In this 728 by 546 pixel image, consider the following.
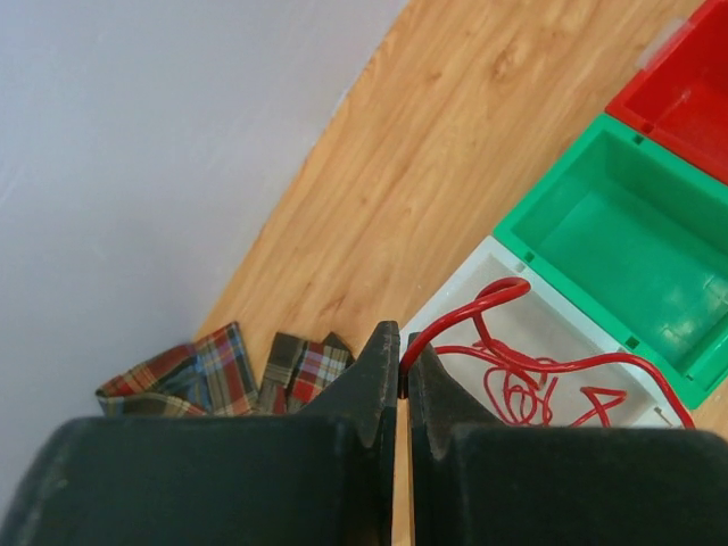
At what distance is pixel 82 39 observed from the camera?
0.356 metres

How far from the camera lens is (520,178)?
44.3cm

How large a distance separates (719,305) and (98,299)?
0.522m

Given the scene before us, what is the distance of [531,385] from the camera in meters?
0.378

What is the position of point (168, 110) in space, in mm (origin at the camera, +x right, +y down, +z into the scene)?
(-162, -135, 424)

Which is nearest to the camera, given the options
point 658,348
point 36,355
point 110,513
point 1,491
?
point 110,513

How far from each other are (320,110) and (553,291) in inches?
13.33

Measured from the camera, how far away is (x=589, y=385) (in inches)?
14.53

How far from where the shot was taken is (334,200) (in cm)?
53.1

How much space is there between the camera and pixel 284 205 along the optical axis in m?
0.560

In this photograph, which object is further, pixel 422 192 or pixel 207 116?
pixel 422 192

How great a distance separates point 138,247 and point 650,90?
45.2cm

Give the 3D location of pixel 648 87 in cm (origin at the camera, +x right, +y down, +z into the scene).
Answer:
(21.1, -13.8, 34.5)

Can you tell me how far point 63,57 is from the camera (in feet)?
1.159

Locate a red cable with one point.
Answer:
[519,369]

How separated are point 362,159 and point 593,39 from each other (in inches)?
9.94

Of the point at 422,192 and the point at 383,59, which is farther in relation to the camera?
the point at 383,59

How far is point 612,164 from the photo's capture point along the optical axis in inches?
14.66
